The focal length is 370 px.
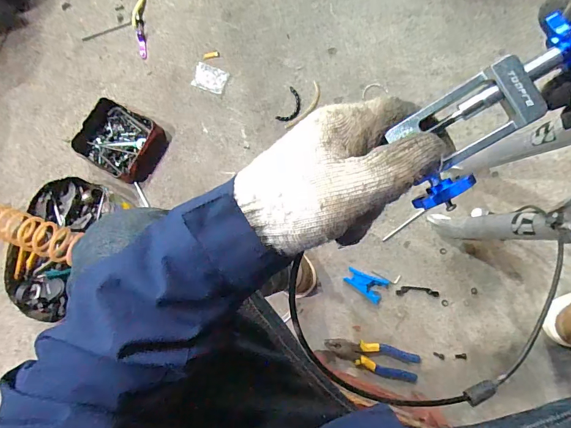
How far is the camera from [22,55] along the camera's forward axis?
887mm

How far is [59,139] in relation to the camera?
0.855 meters

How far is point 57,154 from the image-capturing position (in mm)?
849

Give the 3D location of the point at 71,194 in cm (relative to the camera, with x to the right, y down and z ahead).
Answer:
(-47.9, -4.3, 82.1)

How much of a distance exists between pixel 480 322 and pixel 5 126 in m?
1.155

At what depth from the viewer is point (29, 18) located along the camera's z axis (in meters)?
0.883

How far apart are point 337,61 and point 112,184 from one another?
577mm

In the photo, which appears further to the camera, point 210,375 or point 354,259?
point 354,259

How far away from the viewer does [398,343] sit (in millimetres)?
765

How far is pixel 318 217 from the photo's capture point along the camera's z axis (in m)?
0.201

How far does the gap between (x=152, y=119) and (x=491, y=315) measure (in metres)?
0.851

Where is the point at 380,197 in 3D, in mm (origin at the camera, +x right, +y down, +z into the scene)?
(52, -9, 201)

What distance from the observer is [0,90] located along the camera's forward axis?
0.877 m

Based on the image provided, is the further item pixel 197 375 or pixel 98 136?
pixel 98 136

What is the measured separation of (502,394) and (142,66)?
1055 mm

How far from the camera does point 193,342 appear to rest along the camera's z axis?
0.246m

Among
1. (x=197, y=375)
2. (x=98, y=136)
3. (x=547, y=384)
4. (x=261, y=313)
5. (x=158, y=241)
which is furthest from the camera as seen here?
(x=98, y=136)

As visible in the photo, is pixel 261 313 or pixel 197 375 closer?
pixel 197 375

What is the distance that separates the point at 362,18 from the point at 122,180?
2.155ft

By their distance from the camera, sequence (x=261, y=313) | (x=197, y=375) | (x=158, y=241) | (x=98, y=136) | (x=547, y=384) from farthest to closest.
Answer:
1. (x=98, y=136)
2. (x=547, y=384)
3. (x=261, y=313)
4. (x=197, y=375)
5. (x=158, y=241)

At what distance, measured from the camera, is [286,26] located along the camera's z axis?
85.3 centimetres

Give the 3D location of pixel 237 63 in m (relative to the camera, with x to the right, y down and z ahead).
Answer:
(-0.111, -0.351, 0.854)

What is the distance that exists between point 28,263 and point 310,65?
76.2cm
